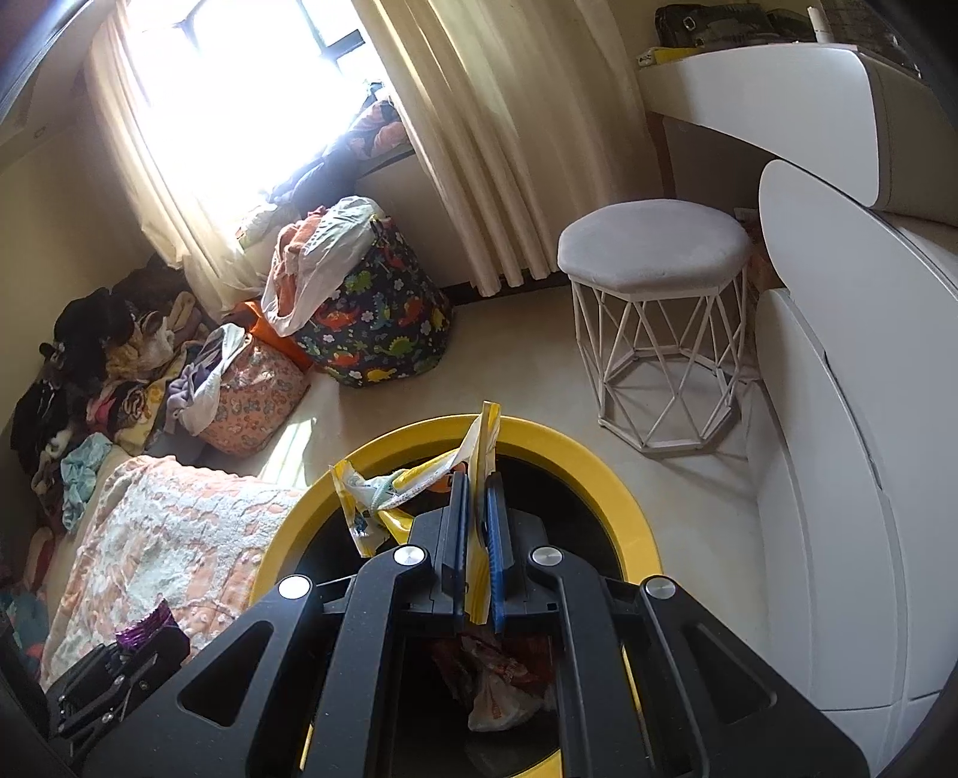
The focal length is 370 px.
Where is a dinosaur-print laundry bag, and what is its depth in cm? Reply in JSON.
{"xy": [384, 325], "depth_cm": 109.5}
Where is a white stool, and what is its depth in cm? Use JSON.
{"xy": [640, 255], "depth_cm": 49.5}
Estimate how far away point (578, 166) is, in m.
0.900
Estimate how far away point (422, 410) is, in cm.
113.2
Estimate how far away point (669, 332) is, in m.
0.938
